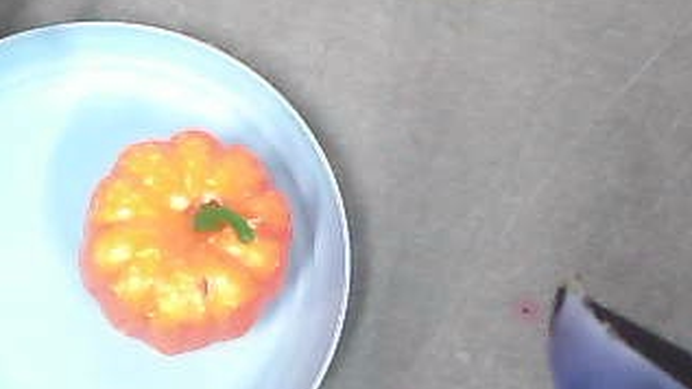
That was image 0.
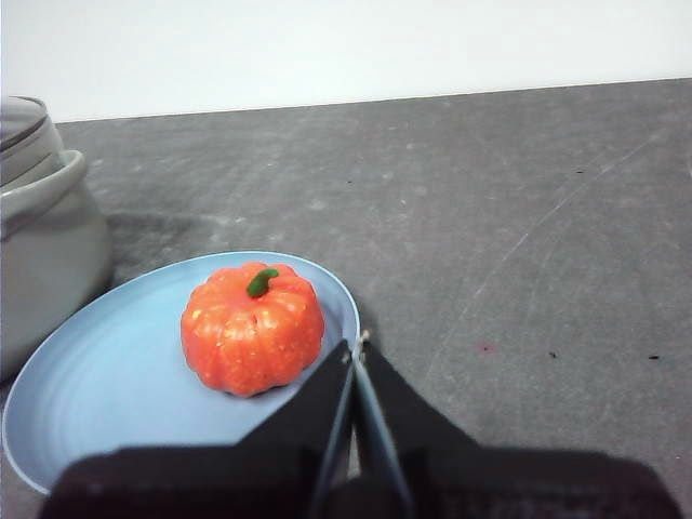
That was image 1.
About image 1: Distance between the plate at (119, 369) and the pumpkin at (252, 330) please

Somewhere around 11.8 cm.

